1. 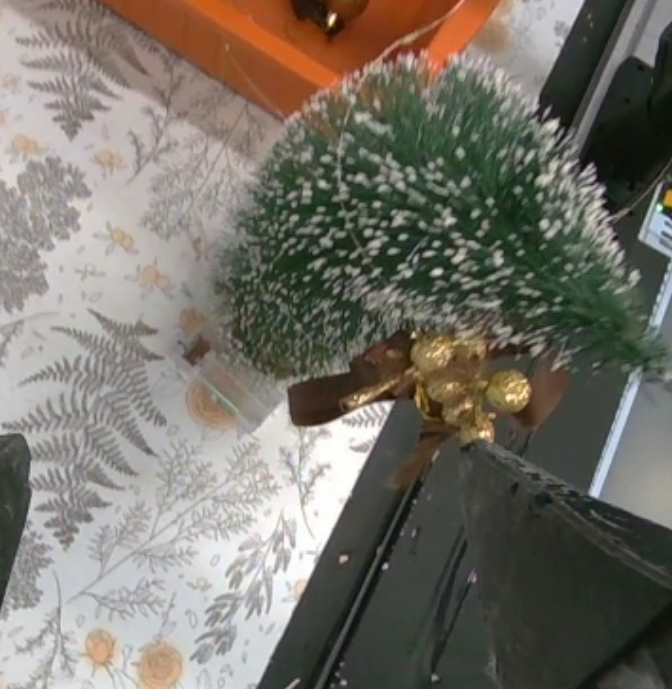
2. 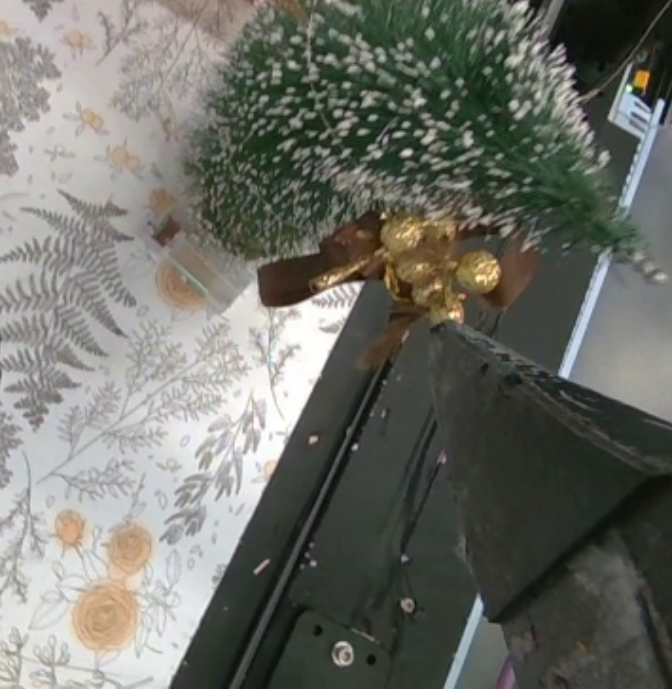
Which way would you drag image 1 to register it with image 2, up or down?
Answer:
Up.
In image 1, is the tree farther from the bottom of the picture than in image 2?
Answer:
No.
